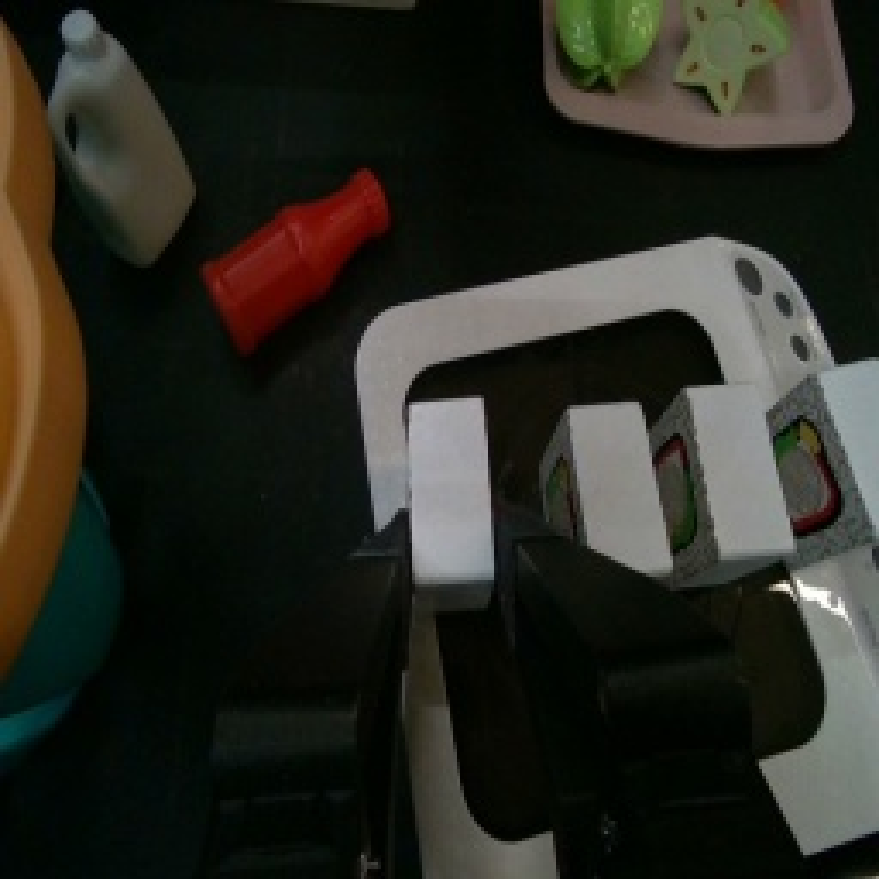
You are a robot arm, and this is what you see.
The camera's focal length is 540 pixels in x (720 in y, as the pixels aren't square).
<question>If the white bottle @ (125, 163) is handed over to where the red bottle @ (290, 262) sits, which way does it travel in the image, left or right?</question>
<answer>right</answer>
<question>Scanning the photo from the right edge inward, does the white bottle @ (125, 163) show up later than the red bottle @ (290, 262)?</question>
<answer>yes</answer>
